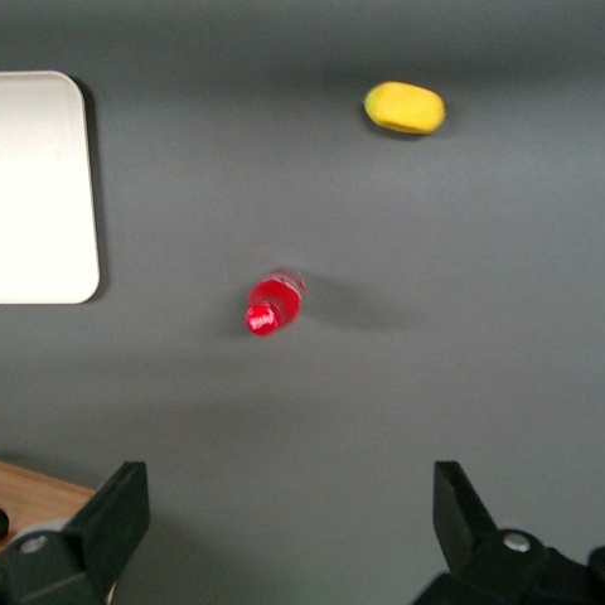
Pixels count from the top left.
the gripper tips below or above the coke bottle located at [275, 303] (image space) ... Below.
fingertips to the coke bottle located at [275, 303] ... 27.4 cm.
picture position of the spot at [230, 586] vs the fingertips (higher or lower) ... Lower.
